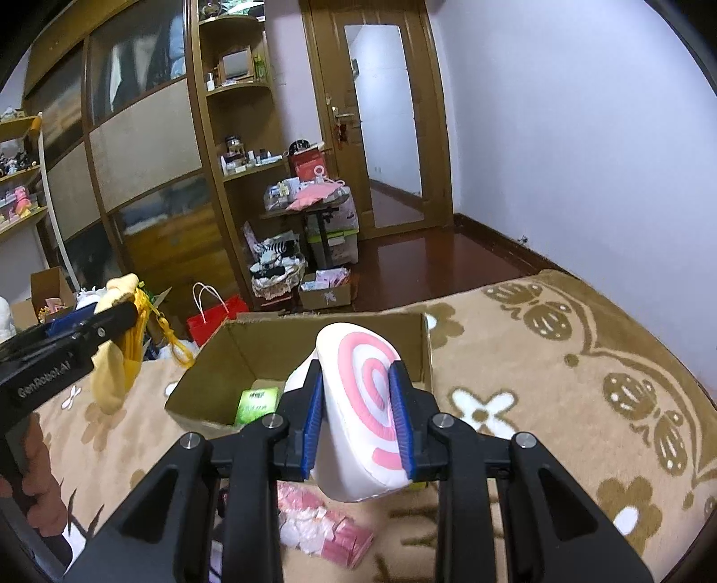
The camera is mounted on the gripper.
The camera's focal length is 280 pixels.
Q: What's the depth of the spot at (199, 166) in this frame? Give it in centimetres. Number only.
A: 100.3
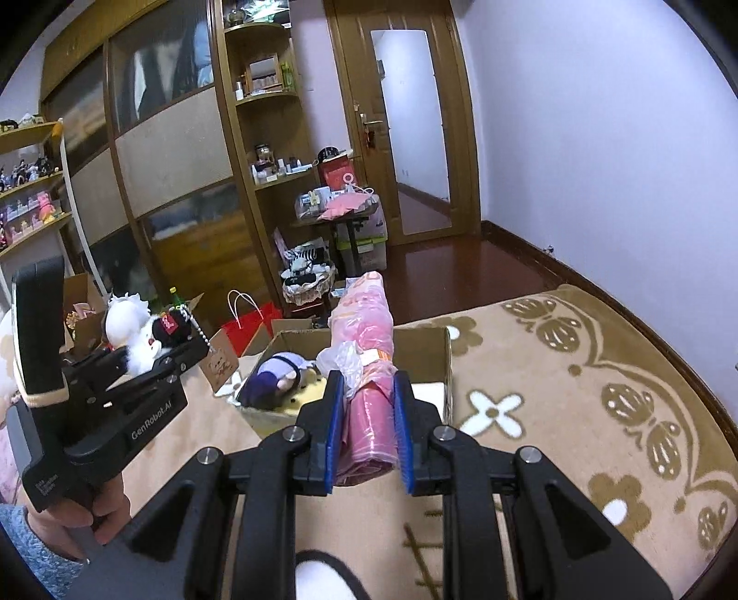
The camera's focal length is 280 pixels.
Q: What's the depth of the spot at (535, 143) in this frame? Give it in centimetres. Number only.
A: 122.6
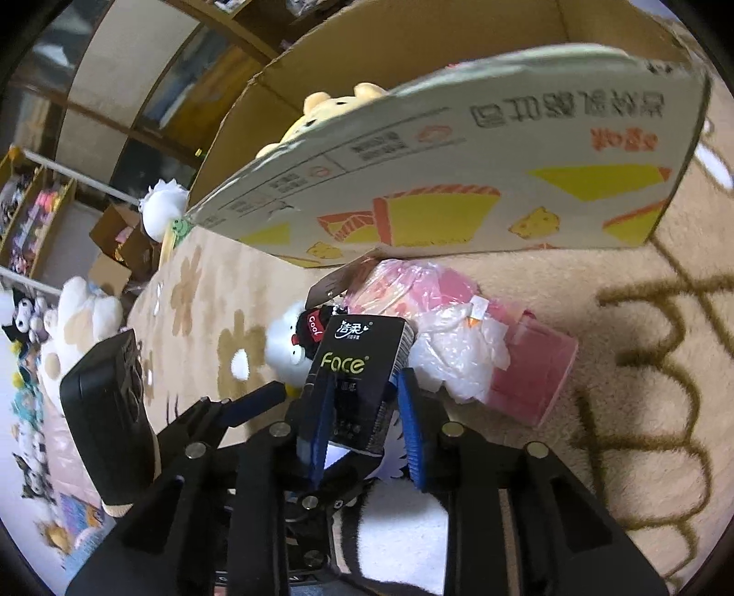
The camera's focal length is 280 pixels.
Q: What's the depth of the spot at (193, 363) in this frame? Give it in centimetres. Number only.
A: 33.6
